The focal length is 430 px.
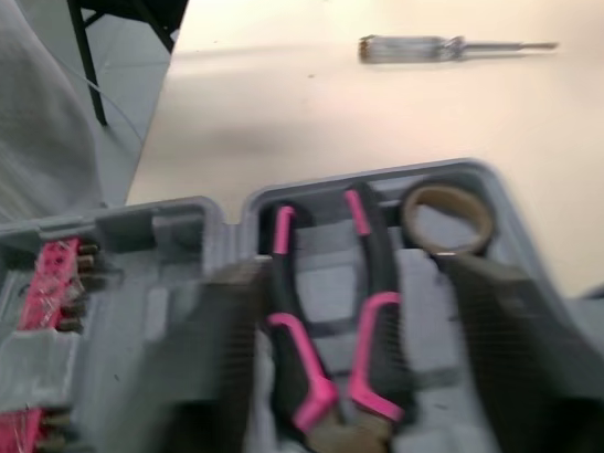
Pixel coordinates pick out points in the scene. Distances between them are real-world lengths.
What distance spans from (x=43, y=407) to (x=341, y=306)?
0.12 metres

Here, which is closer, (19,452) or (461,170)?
(19,452)

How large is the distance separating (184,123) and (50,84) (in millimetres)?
600

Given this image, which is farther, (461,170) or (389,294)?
(461,170)

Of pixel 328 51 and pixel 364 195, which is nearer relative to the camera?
pixel 364 195

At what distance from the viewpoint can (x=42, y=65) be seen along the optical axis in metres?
0.72

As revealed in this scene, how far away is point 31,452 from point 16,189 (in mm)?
797

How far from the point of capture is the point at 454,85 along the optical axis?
0.884 ft

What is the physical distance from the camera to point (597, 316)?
0.15 m

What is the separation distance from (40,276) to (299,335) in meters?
0.12

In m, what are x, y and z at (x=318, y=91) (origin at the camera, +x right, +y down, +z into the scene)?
(0.011, -0.088, 0.283)

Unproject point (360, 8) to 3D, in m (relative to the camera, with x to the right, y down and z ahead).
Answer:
(0.046, -0.170, 0.338)

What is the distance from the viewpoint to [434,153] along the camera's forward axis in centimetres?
23.6

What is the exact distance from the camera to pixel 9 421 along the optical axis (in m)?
0.16

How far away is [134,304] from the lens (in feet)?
0.64

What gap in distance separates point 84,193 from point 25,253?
789 millimetres

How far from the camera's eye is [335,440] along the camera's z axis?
0.463ft

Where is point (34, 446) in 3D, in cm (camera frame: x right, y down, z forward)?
(-9.6, 7.9, 15.7)

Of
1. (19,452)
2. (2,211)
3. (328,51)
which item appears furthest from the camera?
(2,211)

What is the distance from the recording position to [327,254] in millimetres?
198

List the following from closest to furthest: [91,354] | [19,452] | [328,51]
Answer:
[19,452] → [91,354] → [328,51]

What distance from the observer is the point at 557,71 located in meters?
0.27

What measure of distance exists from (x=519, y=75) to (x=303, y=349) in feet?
0.74
